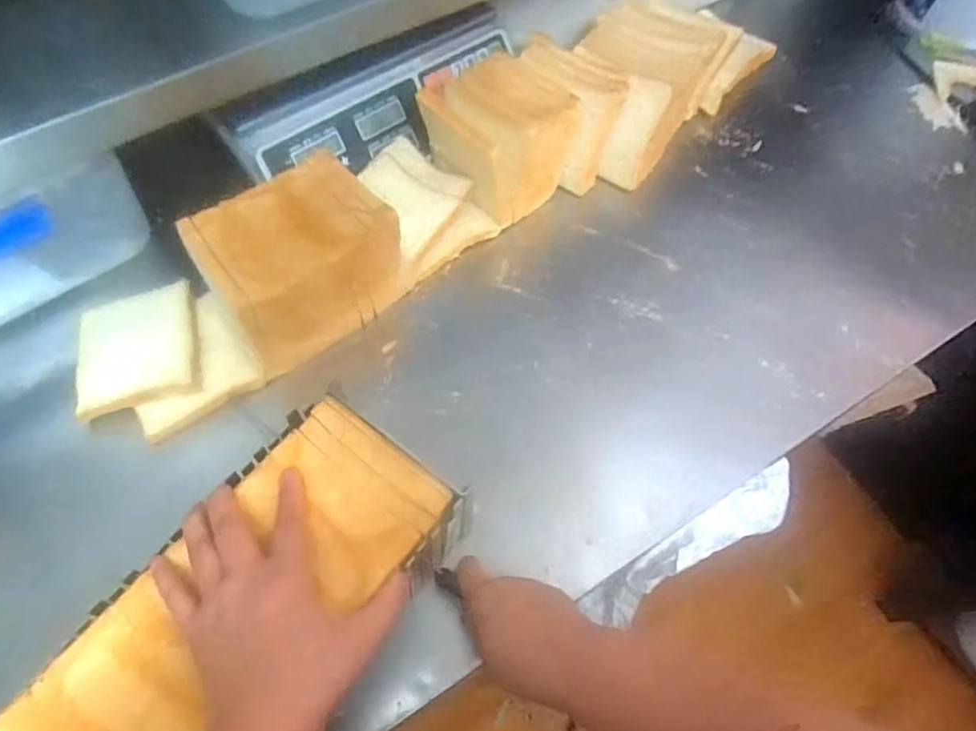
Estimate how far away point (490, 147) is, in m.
0.616
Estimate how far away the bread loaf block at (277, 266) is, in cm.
58.8
